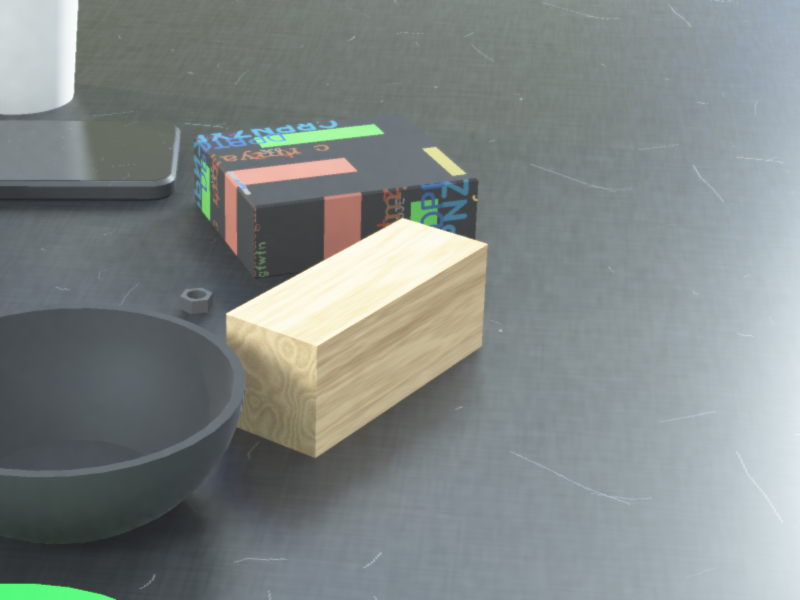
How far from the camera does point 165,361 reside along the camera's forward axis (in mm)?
527

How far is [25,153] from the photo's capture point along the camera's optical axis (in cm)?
71.5

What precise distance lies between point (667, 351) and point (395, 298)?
0.106 meters

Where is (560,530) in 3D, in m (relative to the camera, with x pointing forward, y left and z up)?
(0.498, -0.044, -0.063)

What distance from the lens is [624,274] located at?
2.133ft

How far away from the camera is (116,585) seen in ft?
1.536

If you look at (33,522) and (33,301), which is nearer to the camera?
(33,522)

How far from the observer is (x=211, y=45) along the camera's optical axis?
0.871 metres

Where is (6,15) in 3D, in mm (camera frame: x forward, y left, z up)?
(754, 163, 118)

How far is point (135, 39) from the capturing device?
2.872ft

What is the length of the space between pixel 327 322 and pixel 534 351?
94 millimetres

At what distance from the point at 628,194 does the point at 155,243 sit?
189 mm

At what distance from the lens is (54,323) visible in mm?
530

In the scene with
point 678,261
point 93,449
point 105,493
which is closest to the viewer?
point 105,493

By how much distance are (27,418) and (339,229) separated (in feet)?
0.510

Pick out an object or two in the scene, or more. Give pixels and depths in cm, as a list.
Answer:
- nut [196,301]: 60.8 cm
- box [326,188]: 64.1 cm

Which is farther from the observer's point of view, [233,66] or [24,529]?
[233,66]

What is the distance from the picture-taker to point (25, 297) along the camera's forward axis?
0.618m
